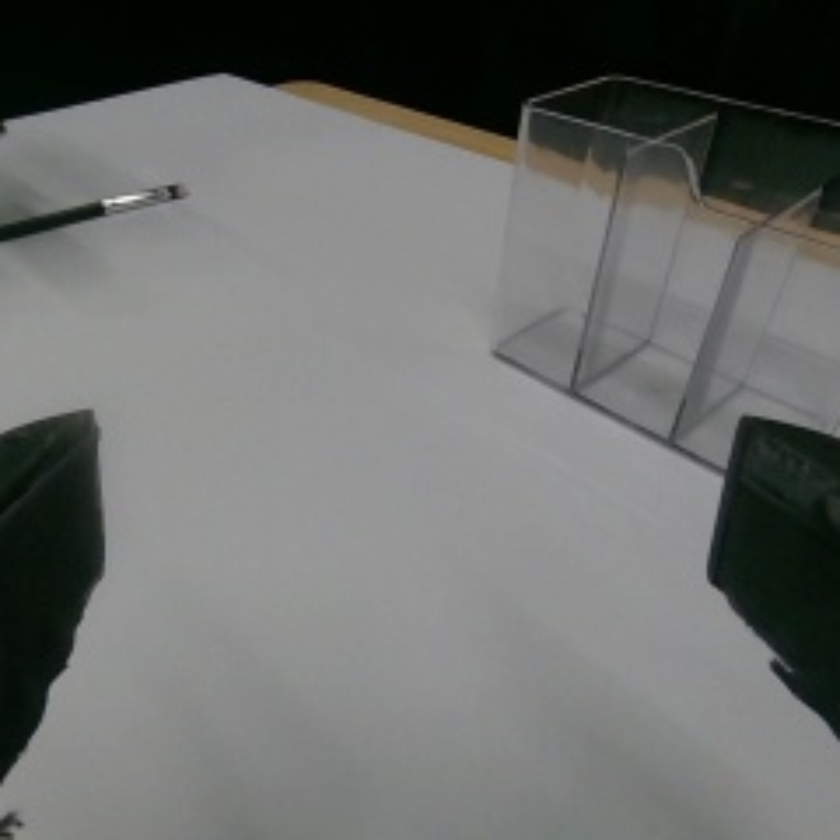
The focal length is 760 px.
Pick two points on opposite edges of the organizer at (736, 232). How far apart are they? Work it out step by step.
Actual size ≈ 12.1 cm
Opposite edges: (695, 455), (767, 109)
Size in pixels = √((767 - 695)² + (455 - 109)²) = 353 px
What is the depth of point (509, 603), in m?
0.217
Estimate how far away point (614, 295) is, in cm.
26.2
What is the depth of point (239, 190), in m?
0.465
